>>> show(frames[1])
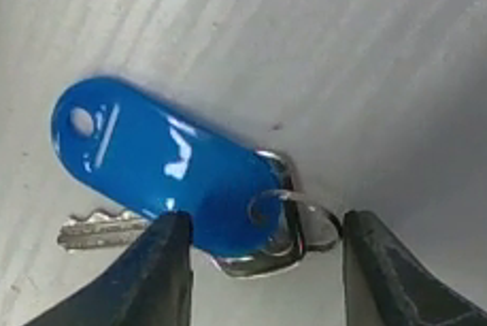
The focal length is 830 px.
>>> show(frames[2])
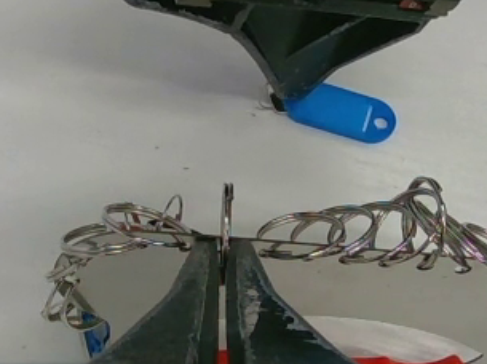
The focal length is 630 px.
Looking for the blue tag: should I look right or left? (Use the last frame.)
right
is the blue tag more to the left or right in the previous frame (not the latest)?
left
